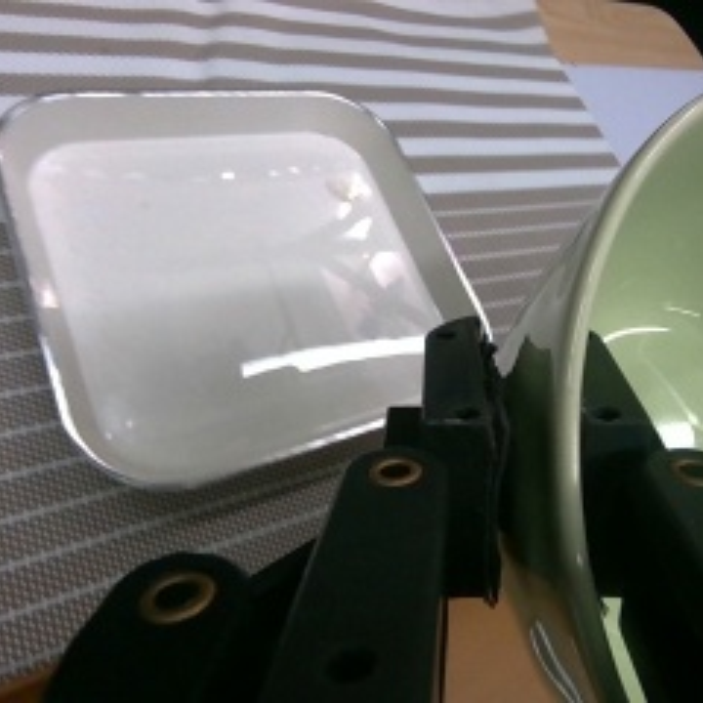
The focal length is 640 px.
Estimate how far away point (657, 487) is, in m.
0.069
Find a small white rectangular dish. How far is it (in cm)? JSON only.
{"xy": [229, 247], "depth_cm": 24.5}
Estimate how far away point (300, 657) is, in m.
0.049
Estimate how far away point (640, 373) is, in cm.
17.3
